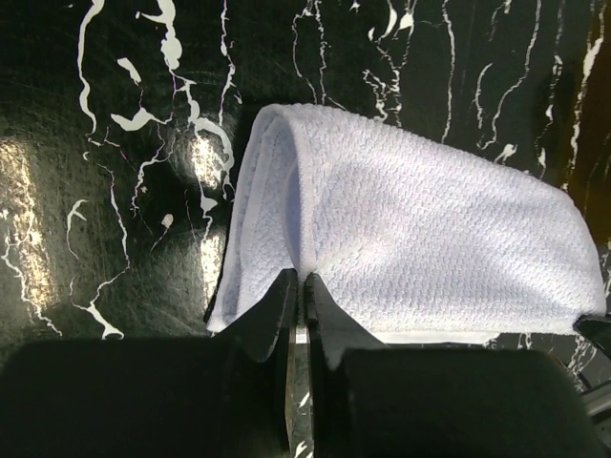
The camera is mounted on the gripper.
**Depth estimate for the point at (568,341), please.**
It's roughly 39.2 cm from the lens.

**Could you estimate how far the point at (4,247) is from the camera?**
15.6 cm from the camera.

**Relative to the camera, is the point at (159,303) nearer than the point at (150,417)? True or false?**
false

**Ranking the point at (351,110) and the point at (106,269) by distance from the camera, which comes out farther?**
Probably the point at (351,110).

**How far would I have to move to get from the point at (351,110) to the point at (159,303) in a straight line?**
roughly 14.6 cm

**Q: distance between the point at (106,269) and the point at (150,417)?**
I get 16.8 cm.

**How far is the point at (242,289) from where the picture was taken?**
It's roughly 19.6 cm from the lens.

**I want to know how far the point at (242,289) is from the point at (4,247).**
roughly 10.5 cm

